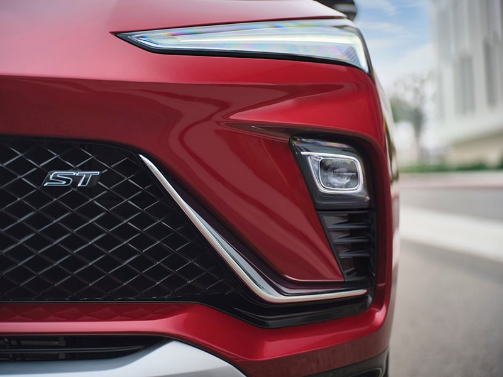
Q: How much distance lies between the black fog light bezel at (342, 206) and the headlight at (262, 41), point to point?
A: 0.37 meters
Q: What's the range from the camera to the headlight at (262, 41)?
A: 1.40 meters
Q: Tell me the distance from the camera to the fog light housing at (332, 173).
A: 1.39 meters
